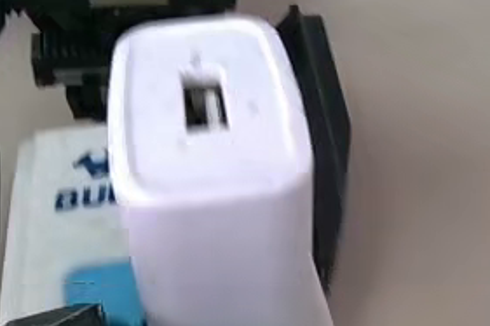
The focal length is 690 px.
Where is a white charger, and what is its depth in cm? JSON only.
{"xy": [204, 115], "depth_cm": 10.5}
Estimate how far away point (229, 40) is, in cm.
11.1
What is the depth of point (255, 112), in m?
0.10
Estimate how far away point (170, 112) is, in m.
0.10
